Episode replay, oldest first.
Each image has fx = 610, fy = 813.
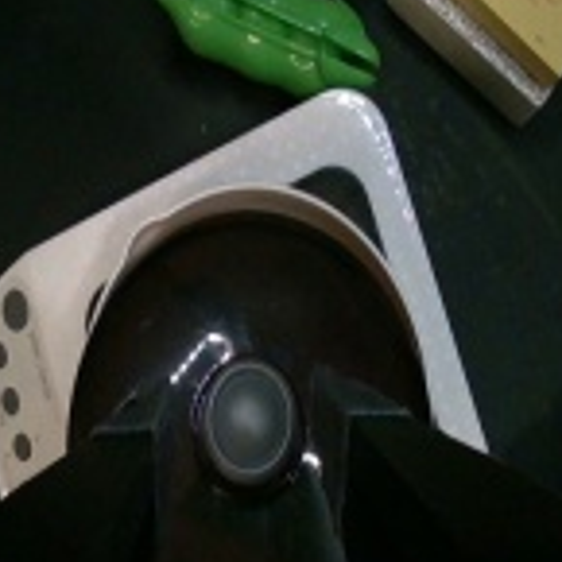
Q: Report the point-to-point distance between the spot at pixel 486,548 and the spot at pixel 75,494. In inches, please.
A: 2.3 inches
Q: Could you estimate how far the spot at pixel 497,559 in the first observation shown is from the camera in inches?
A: 3.0 inches
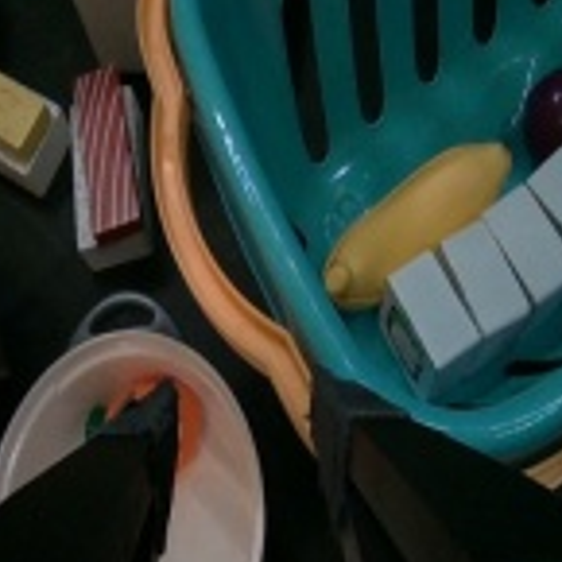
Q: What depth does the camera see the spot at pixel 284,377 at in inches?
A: 6.7 inches
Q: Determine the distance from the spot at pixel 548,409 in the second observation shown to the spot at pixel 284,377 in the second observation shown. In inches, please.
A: 2.6 inches
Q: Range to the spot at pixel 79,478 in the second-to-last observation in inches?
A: 3.7 inches
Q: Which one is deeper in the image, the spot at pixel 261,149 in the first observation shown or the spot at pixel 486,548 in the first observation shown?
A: the spot at pixel 261,149 in the first observation shown
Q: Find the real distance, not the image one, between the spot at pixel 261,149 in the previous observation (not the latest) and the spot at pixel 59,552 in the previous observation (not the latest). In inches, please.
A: 7.7 inches
